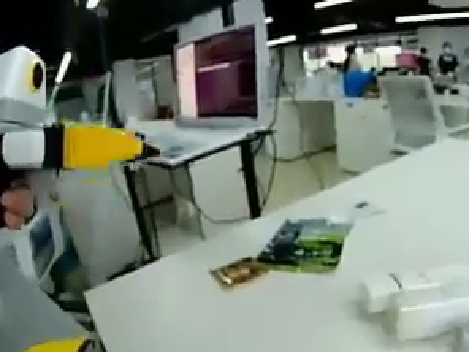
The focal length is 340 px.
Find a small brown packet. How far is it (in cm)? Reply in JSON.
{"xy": [246, 270], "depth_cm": 43.1}
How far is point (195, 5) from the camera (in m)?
0.655
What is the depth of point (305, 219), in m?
0.556
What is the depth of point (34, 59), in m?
0.197
